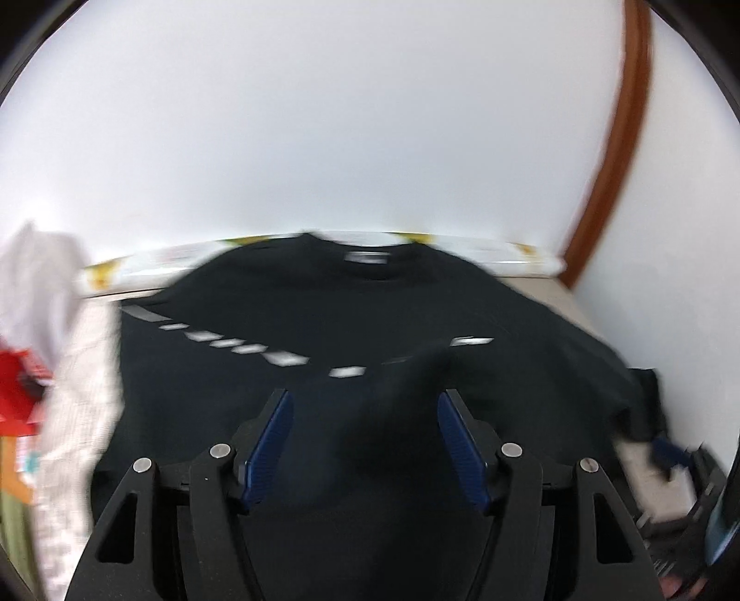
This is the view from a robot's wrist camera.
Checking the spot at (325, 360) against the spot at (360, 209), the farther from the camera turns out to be the spot at (360, 209).
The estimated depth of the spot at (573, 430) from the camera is 9.4 in.
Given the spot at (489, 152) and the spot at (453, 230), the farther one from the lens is the spot at (453, 230).
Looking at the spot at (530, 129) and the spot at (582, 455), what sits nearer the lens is the spot at (582, 455).
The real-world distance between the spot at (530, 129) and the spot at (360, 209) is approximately 13.2 in.
